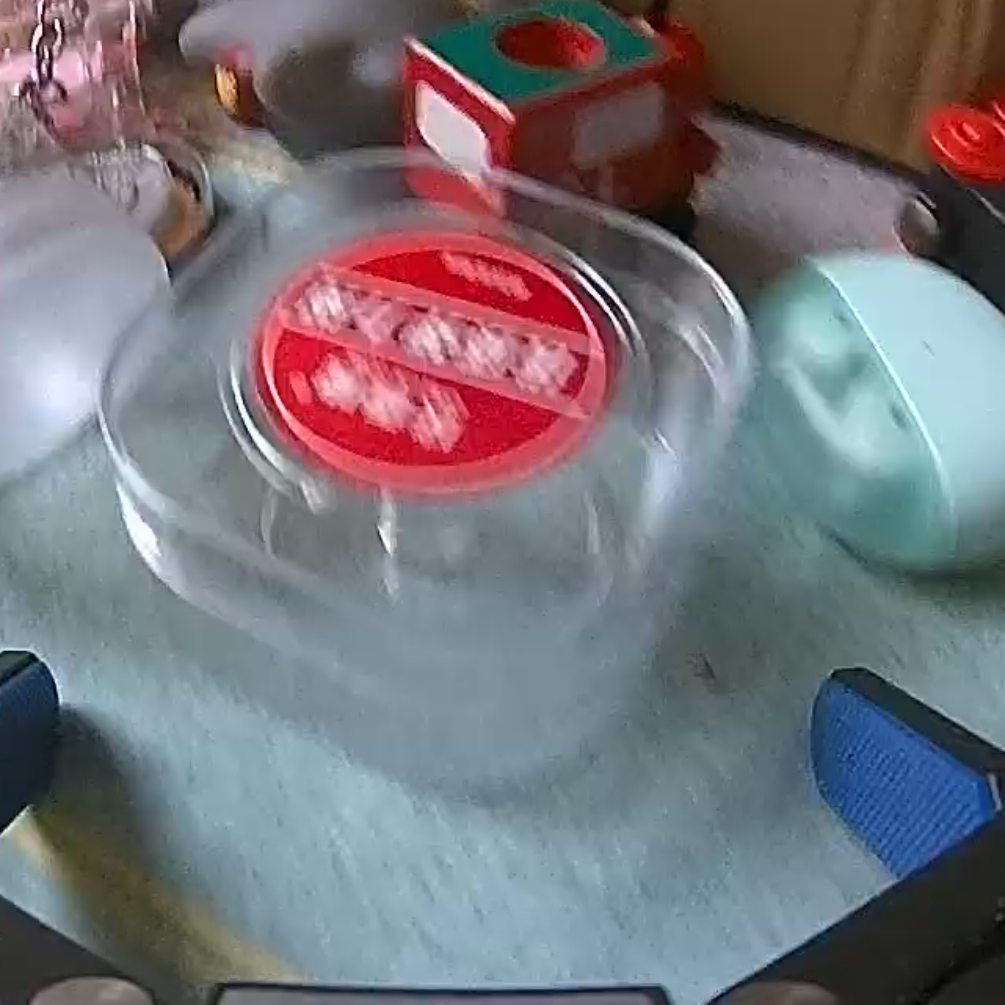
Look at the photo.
If you measured from the camera, would the red round lid at (431, 375) or the mint oval case at (911, 405) be closer? Use a full sentence.
Looking at the red round lid at (431, 375) and the mint oval case at (911, 405), the camera sits closer to the red round lid.

Tell me the width of the red round lid at (431, 375) in the real world. Use a full sentence.
The estimated width of the red round lid at (431, 375) is 1.8 inches.

Give me the direct distance from the red round lid at (431, 375) to the mint oval case at (911, 405). Use a full sentence.
The distance separating the red round lid at (431, 375) and the mint oval case at (911, 405) is roughly 3.0 inches.

